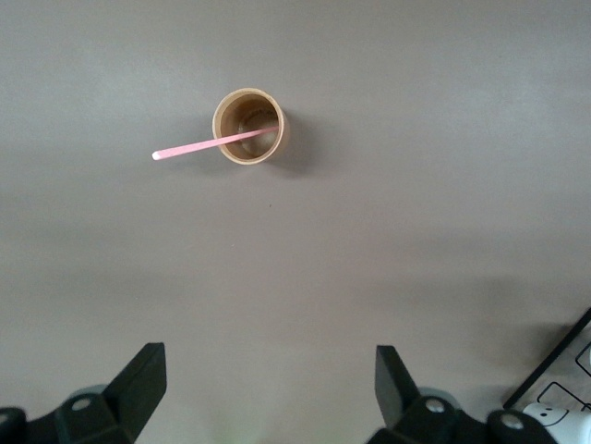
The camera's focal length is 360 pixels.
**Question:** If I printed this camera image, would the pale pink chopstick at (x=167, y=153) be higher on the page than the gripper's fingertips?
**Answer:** Yes

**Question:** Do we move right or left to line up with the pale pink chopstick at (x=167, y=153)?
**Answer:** left

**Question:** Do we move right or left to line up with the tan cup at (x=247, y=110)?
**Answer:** left

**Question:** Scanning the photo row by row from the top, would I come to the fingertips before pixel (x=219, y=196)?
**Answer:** No

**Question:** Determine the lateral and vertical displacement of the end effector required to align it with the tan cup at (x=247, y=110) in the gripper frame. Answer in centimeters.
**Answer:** left by 5.3; up by 17.1

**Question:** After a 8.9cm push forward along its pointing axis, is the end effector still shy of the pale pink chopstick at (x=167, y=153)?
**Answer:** Yes

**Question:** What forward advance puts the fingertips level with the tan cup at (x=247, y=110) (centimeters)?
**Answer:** 32.6

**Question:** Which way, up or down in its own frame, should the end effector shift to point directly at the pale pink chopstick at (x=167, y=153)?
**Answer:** up

